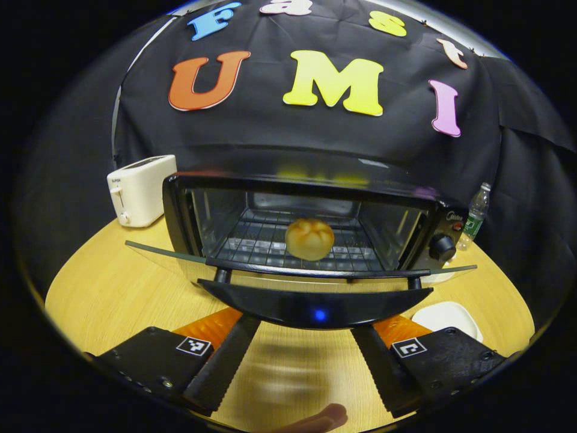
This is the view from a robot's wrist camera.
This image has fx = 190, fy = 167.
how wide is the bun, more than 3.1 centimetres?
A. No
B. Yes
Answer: B
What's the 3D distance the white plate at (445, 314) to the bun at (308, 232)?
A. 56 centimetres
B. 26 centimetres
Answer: B
